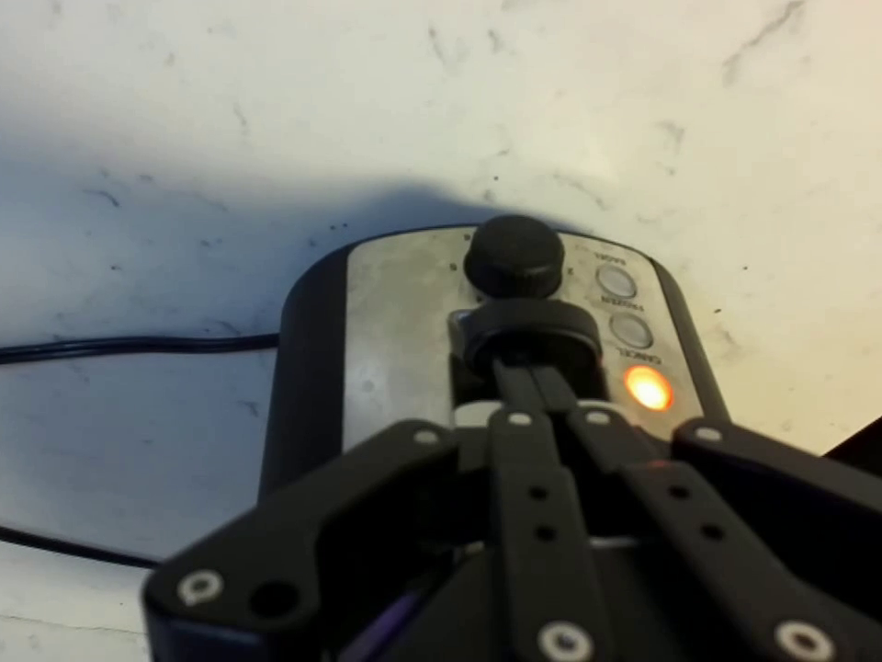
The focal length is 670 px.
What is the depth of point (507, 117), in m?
0.21
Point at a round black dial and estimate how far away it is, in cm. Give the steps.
Position in the image: (514, 256)
Endpoints: (465, 257), (564, 257)
Apparent size = 564 − 465 = 99 px
Actual size ≈ 2.8 cm
Depth = focal length × actual size ÷ apparent size = 670 × 2.8 ÷ 99 = 18.9 cm
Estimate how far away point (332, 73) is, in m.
0.20
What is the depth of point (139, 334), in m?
0.28
